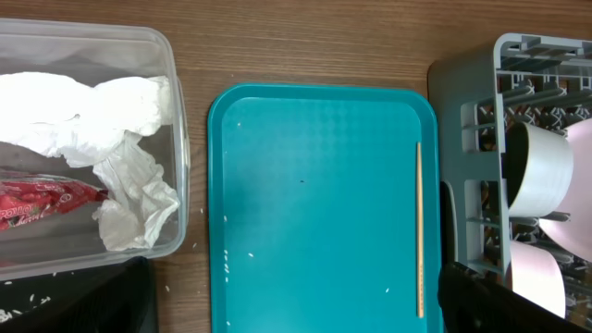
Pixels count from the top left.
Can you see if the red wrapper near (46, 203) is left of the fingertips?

Yes.

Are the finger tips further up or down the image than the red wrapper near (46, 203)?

Down.

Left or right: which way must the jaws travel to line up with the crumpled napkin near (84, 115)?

Left!

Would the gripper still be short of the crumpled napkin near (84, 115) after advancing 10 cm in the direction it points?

Yes.

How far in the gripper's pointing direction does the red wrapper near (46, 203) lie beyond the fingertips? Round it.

Roughly 5 in.

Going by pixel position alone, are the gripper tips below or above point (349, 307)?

Above.

